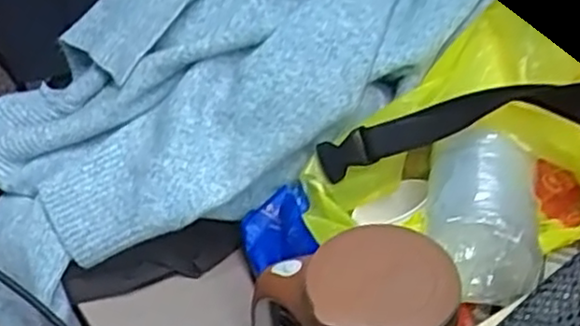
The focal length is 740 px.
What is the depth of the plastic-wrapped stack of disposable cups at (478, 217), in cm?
48.3
